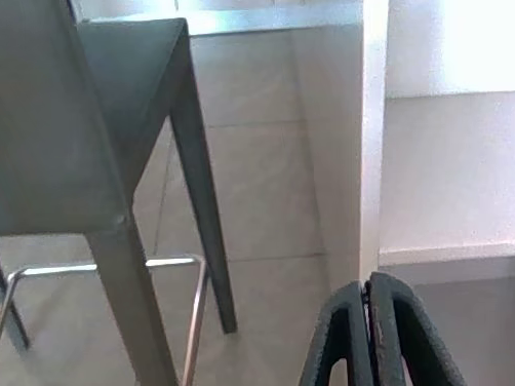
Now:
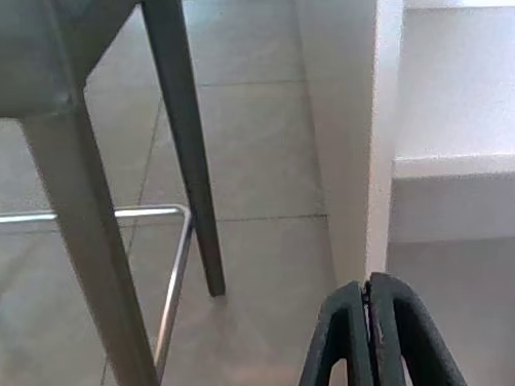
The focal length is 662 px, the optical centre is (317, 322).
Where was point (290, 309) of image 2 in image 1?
[296, 344]
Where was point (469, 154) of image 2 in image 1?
[439, 246]
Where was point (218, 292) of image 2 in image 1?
[230, 329]
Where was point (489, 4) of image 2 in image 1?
[463, 91]
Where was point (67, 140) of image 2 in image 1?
[121, 247]
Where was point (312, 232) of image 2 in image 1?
[314, 270]
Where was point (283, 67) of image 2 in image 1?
[284, 107]
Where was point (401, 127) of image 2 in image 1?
[385, 220]
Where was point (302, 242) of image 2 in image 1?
[305, 280]
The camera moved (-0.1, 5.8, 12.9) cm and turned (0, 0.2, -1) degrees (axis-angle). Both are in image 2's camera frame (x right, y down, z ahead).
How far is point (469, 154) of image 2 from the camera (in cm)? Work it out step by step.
Same point in image 1: (439, 246)
Lens distortion: small
Without the rotation = (439, 246) rotated by (0, -0.2, 1) degrees = (438, 248)
Shift in y = 248 - 154 = 94 px
Pixels from centre = 248 - 322 = -74 px
Depth = (focal length · move down - pixels from centre · move ahead) / shift = (662 · 5.8 - (-74) · 12.9) / 94 = (3839.6 - (-954.6)) / 94 = 4794.2 / 94 = 51.0 cm
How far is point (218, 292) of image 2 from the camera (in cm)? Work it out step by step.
Same point in image 1: (230, 329)
Lens distortion: small
Without the rotation = (230, 329) rotated by (0, -0.2, 1) degrees = (228, 327)
Shift in y = 327 - 292 = 35 px
Pixels from centre = 327 - 322 = 5 px
Depth = (focal length · move down - pixels from centre · move ahead) / shift = (662 · 5.8 - 5 · 12.9) / 35 = (3839.6 - 64.5) / 35 = 3775.1 / 35 = 107.9 cm
